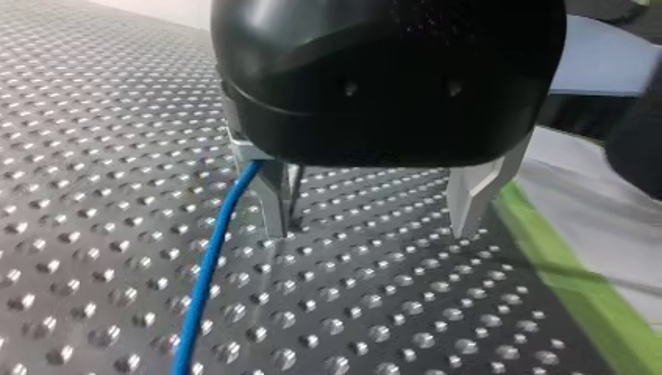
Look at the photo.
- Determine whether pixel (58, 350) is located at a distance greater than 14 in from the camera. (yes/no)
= No.
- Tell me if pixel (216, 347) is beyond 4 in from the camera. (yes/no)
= Yes.
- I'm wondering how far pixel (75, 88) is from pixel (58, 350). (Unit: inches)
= 9.8
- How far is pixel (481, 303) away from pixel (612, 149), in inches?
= 23.2
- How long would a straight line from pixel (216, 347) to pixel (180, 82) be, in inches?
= 12.2
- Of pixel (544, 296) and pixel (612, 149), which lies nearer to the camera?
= pixel (544, 296)
